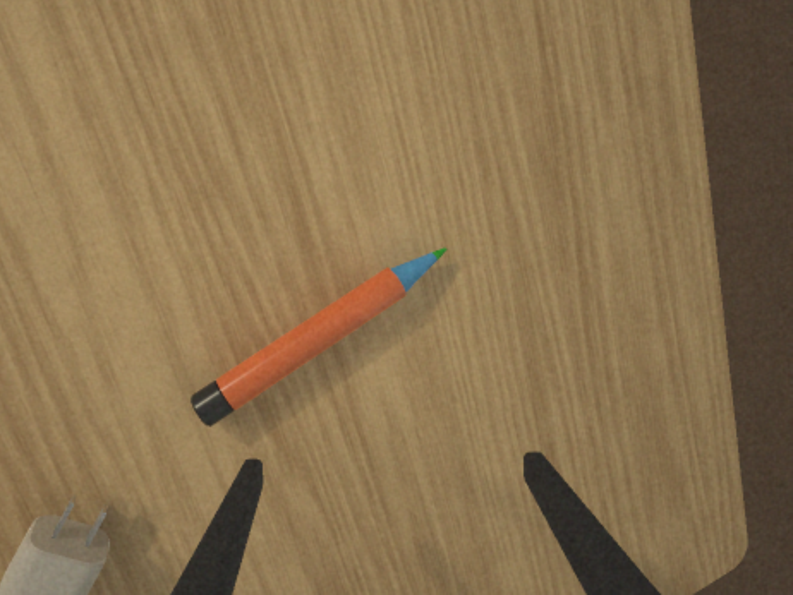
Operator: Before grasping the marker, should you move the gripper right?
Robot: nope
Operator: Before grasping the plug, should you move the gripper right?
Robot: nope
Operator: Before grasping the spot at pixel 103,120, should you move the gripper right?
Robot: nope
